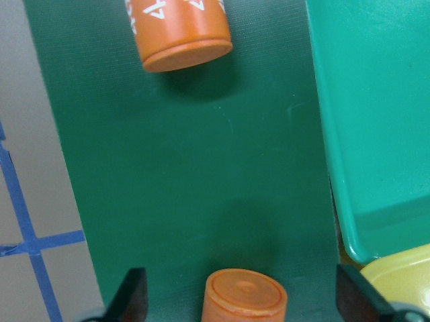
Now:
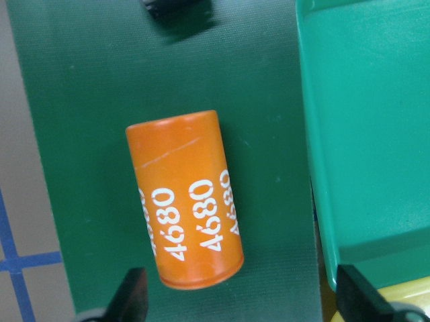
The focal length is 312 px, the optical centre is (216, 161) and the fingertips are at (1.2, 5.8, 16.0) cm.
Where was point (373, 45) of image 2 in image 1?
[378, 9]
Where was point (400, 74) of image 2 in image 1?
[406, 36]
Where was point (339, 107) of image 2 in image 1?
[347, 73]
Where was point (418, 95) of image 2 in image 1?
[426, 57]
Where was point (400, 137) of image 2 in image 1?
[410, 100]
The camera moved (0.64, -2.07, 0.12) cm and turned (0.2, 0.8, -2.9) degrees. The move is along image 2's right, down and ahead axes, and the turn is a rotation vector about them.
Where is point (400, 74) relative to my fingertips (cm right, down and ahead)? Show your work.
Match in image 1: (406, 36)
Lens distortion: small
With the camera's turn undone = (406, 36) rotated by (-0.2, -0.8, 2.9) degrees = (406, 48)
Disparity in y = 48 − 74 = -26 px
Pixels from centre = 48 − 161 = -113 px
Depth = (focal length × move down − pixels from centre × move ahead) / disparity = (312 × (-2.07) − (-113) × 0.12) / (-26) = (-645.84 − (-13.56)) / (-26) = -632.28 / (-26) = 24.3 cm
Right of the camera = (x − centre x) × depth / focal length = (400 − 216) × 24.3 / 312 = 14.3 cm
Down from the camera = (y − centre y) × depth / focal length = (74 − 161) × 24.3 / 312 = -6.8 cm
Offset = (right, down, depth) − fingertips = (14.3, -6.8, 24.3) − (1.2, 5.8, 16.0) = (13.1, -12.6, 8.3) cm
If I closed now, would that point be between the fingertips? no
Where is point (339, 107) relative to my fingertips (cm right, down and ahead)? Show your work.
Match in image 1: (347, 73)
Lens distortion: small
With the camera's turn undone = (347, 73) rotated by (-0.2, -0.8, 2.9) degrees = (346, 81)
Disparity in y = 81 − 107 = -26 px
Pixels from centre = 81 − 161 = -80 px
Depth = (focal length × move down − pixels from centre × move ahead) / disparity = (312 × (-2.07) − (-80) × 0.12) / (-26) = (-645.84 − (-9.6)) / (-26) = -636.24 / (-26) = 24.5 cm
Right of the camera = (x − centre x) × depth / focal length = (339 − 216) × 24.5 / 312 = 9.7 cm
Down from the camera = (y − centre y) × depth / focal length = (107 − 161) × 24.5 / 312 = -4.2 cm
Offset = (right, down, depth) − fingertips = (9.7, -4.2, 24.5) − (1.2, 5.8, 16.0) = (8.5, -10.0, 8.5) cm
If I closed now, would that point be between the fingertips? no
